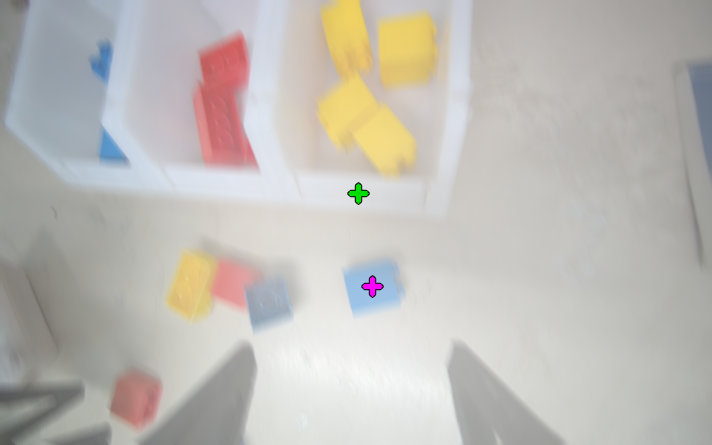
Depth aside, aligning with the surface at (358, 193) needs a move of 1 centimeter right and 2 centimeters up.
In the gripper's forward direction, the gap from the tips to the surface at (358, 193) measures 10 centimeters.
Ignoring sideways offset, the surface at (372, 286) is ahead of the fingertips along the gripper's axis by 9 centimeters.
